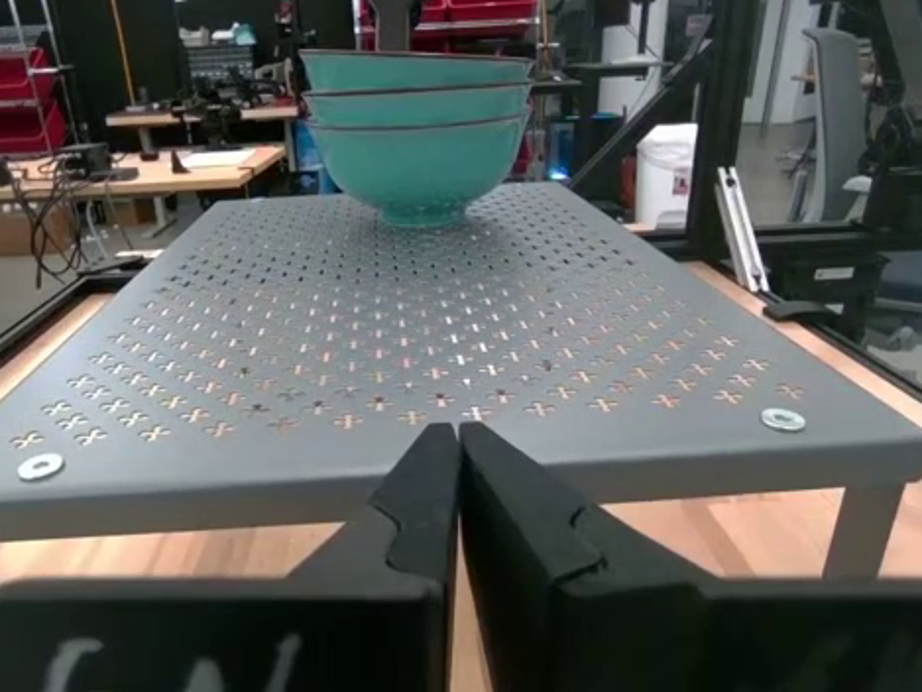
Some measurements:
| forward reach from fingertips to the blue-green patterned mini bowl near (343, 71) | 22 cm |
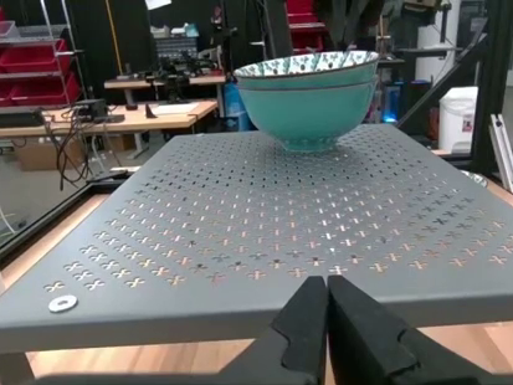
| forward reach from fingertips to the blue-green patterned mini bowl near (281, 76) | 21 cm |
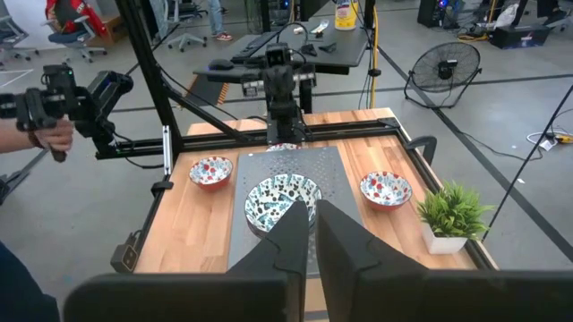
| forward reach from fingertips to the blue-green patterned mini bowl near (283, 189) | 35 cm |
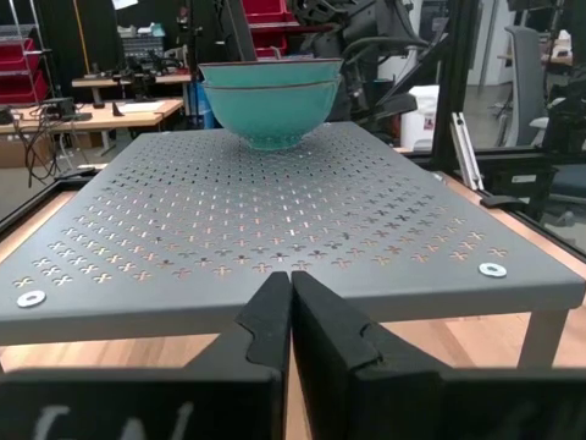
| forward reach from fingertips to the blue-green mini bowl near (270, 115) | 22 cm |
